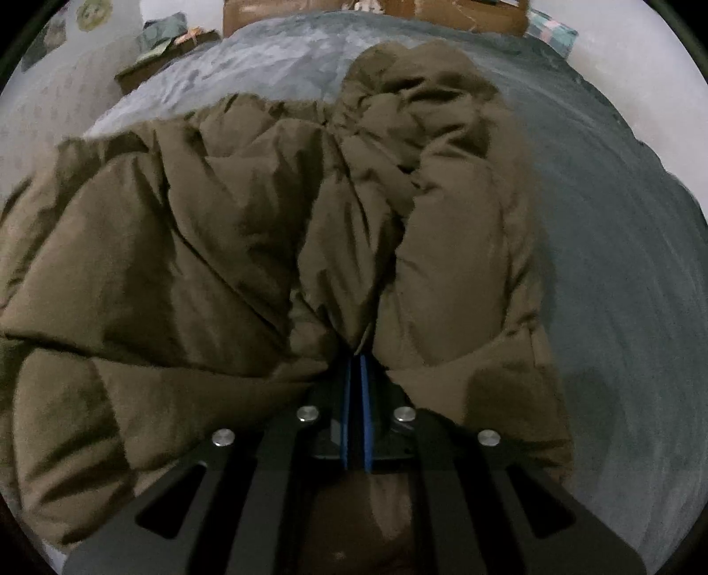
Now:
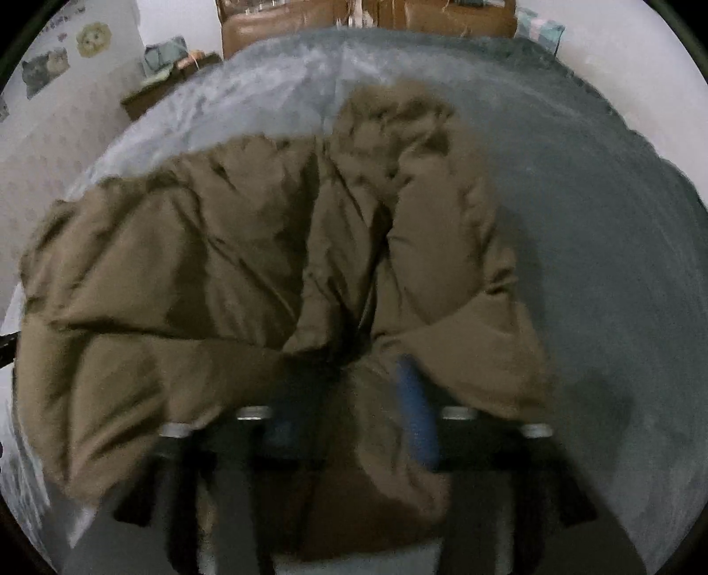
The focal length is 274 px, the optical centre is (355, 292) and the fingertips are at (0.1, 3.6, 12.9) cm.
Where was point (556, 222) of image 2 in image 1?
[574, 234]
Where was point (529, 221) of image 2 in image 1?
[548, 230]
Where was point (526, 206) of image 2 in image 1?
[546, 217]
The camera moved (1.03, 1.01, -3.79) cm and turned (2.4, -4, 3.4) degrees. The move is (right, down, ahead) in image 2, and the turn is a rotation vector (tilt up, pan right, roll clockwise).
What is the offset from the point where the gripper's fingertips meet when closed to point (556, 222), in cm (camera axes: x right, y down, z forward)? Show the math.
Same point in image 1: (574, 234)
Lens distortion: too large to triangulate
Depth: about 22.1 cm
Right of the camera: about 21.0 cm
Down from the camera: about -7.3 cm
From the fingertips = (right, down, depth) - fingertips = (21.0, -7.3, 22.1) - (0.1, 3.6, 12.9) = (20.9, -10.9, 9.2) cm
Between the fingers? no
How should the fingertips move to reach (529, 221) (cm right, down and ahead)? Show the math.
Same point in image 1: (548, 230)
Lens distortion: too large to triangulate
Depth: about 22.5 cm
Right of the camera: about 17.3 cm
Down from the camera: about -7.0 cm
From the fingertips = (right, down, depth) - fingertips = (17.3, -7.0, 22.5) - (0.1, 3.6, 12.9) = (17.2, -10.6, 9.6) cm
Between the fingers? no
